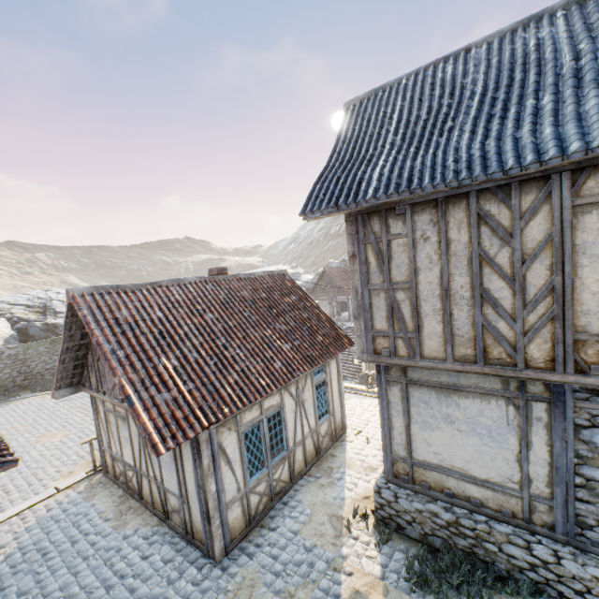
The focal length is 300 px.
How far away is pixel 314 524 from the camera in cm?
704

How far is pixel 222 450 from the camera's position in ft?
21.2

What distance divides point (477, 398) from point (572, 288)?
2.45 meters

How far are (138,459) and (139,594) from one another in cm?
289

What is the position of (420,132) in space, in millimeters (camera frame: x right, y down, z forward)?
(2224, -3066, 5496)

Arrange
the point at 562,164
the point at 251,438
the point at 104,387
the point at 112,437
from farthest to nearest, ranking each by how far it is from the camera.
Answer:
the point at 112,437, the point at 104,387, the point at 251,438, the point at 562,164

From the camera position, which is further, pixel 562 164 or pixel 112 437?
pixel 112 437

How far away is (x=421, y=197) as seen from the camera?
4.98 meters

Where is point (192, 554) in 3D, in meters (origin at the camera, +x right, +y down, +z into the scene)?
(-2.36, 5.61, 6.59)

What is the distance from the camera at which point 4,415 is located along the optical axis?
622 inches

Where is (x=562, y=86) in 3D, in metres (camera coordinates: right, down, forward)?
(3.86, -3.13, 4.41)

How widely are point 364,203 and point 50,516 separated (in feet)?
37.3

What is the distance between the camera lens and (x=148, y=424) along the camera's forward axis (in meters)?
5.52

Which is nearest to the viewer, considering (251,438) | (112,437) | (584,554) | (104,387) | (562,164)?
(562,164)

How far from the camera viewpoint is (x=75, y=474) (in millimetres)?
9922

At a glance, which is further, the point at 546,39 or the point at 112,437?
the point at 112,437

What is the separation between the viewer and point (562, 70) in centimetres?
454

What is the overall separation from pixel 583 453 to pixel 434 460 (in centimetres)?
237

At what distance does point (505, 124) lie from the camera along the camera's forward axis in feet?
14.9

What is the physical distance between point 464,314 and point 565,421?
230 cm

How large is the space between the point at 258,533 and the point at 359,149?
8.86m

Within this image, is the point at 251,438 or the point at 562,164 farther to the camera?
the point at 251,438

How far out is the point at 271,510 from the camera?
7.59 metres
